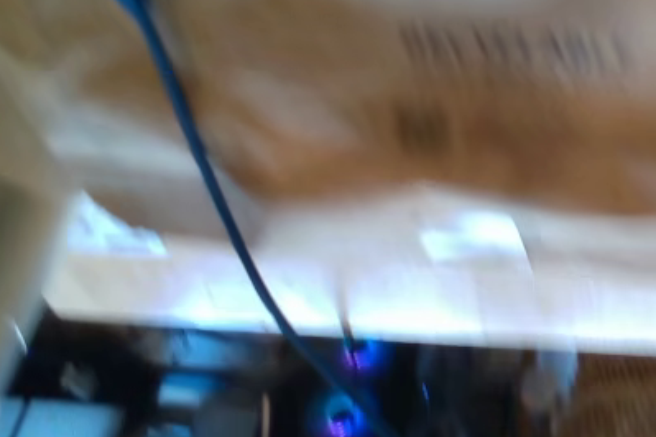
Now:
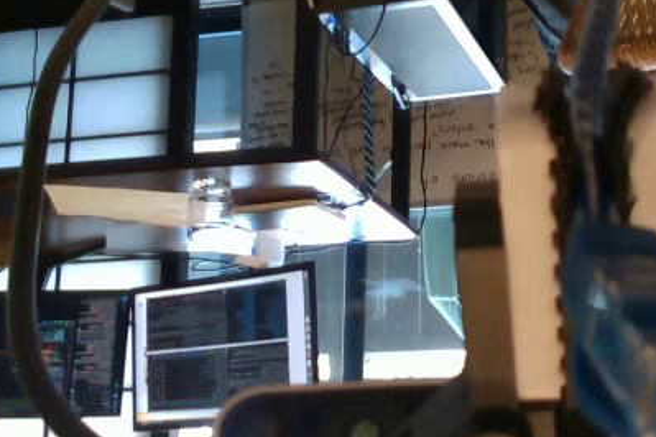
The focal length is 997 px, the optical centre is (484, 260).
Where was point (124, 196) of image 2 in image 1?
out of view
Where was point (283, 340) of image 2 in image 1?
out of view
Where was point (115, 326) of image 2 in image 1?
out of view
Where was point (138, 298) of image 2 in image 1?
out of view
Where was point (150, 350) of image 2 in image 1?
out of view
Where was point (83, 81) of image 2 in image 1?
out of view
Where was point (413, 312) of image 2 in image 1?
out of view
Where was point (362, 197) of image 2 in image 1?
out of view
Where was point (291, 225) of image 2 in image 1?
out of view
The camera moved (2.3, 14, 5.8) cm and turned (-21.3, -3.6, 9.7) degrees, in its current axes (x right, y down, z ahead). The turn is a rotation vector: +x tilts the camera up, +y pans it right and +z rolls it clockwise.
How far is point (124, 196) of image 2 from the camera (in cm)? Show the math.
In image 1: out of view, so can't triangulate
Depth ≈ 171.4 cm
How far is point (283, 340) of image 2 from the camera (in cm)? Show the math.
In image 1: out of view, so can't triangulate
Depth ≈ 193.5 cm
